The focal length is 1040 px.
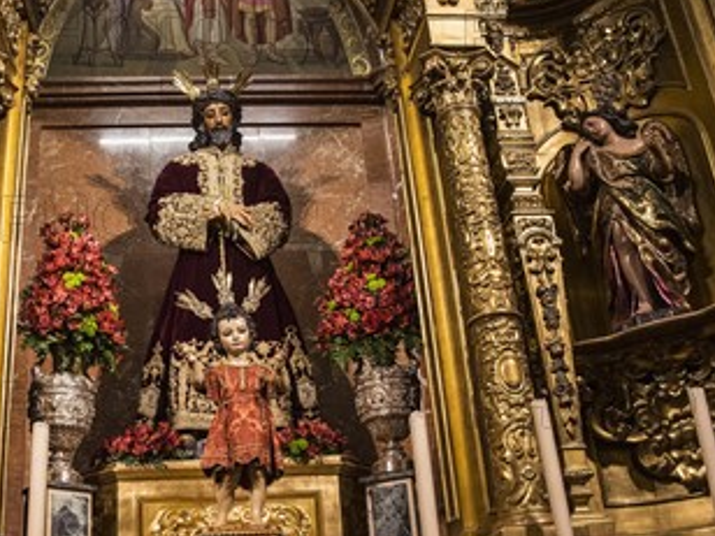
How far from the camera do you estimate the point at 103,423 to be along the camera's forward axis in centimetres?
796

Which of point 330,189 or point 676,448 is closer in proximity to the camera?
point 676,448

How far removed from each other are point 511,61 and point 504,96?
65cm

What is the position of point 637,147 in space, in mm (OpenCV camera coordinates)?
(1924, -838, 7551)

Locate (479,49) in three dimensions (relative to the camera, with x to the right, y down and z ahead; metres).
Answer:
(0.83, -1.50, 7.36)

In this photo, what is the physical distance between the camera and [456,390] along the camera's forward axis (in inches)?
259

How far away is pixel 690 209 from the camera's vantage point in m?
7.36

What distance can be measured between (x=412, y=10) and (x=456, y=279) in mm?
2243

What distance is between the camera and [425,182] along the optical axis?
738 cm

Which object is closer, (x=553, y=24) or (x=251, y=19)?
(x=553, y=24)

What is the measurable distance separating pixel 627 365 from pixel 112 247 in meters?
4.56

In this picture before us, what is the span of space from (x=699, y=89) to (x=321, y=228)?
136 inches

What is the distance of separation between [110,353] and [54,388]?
466 millimetres

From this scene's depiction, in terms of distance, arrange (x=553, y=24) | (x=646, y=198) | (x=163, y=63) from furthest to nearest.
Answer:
(x=163, y=63)
(x=553, y=24)
(x=646, y=198)

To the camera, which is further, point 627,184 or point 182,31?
point 182,31

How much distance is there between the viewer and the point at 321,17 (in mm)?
11172

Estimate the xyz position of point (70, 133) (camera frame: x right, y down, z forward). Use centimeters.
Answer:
(-274, -129, 971)

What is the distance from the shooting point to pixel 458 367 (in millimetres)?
6653

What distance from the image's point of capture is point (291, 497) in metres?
6.52

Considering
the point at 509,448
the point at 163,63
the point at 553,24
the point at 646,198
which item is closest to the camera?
the point at 509,448

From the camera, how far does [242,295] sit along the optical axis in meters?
7.69

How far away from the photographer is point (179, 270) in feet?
25.6

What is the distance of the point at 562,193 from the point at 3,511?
4458 millimetres
